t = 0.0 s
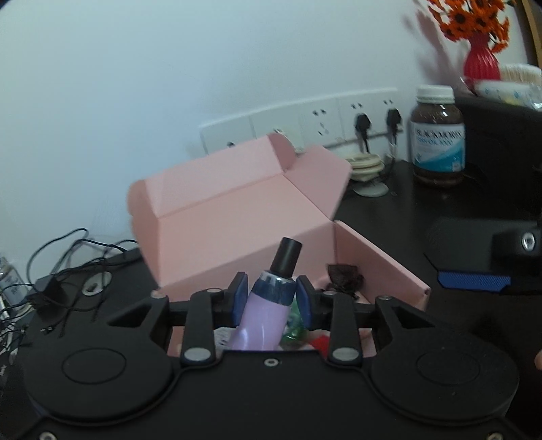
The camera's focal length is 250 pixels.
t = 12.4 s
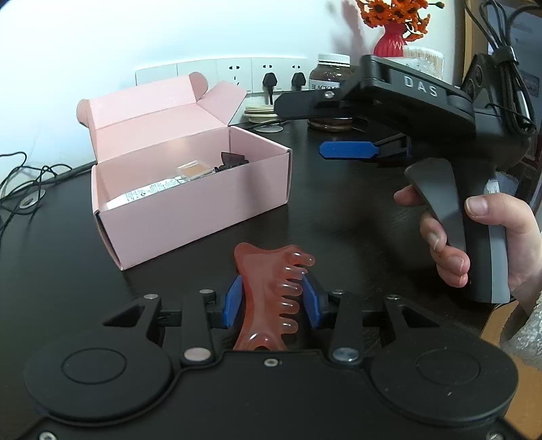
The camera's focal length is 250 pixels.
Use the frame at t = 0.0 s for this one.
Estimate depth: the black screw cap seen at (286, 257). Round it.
about 6 inches
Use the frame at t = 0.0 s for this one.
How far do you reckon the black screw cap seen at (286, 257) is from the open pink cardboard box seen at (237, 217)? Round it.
about 5 inches
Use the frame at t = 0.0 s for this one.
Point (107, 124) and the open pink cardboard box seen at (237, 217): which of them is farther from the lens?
point (107, 124)
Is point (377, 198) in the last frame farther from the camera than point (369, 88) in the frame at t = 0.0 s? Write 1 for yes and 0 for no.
0
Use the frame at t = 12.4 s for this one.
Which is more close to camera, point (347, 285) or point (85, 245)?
point (347, 285)
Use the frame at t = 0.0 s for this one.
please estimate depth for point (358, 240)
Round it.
about 8 inches
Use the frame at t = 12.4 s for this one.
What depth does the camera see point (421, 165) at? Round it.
about 6 inches
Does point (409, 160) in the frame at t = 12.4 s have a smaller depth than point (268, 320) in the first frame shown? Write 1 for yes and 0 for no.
0
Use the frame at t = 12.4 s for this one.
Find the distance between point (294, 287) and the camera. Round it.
about 6 inches
